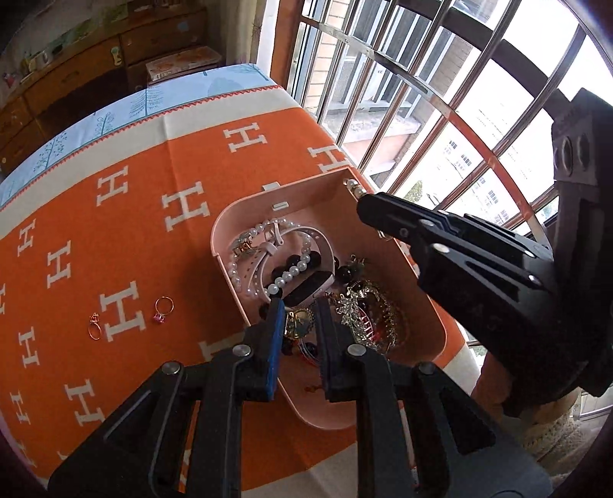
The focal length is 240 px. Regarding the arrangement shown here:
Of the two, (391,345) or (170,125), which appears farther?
(170,125)

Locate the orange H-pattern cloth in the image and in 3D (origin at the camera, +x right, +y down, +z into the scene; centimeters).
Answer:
(127, 230), at (-17.2, -1.0, 18.8)

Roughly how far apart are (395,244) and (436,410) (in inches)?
5.80

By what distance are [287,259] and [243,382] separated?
0.133m

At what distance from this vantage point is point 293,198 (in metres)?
0.201

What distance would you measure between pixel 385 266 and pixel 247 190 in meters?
0.151

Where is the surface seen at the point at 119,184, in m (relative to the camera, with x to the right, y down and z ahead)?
(-0.207, -0.064, 0.206)

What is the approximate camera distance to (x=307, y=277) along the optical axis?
0.191m

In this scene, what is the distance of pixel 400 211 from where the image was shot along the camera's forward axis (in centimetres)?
11.9

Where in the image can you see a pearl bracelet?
(295, 270)

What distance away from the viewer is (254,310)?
0.176 metres

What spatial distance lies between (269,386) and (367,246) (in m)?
0.168

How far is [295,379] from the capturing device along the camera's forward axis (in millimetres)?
161

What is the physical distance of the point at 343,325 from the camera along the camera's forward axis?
3.79 inches

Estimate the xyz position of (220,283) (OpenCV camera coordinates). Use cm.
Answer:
(-6.6, 3.6, 18.6)

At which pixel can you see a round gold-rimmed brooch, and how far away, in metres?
[297,324], 0.119 metres

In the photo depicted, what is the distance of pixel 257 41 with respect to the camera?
0.422m

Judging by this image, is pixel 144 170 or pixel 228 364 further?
pixel 144 170

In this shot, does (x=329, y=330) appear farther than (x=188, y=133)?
No

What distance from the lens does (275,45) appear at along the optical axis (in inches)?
23.59

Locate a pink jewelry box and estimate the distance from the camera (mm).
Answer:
(245, 207), 176 mm
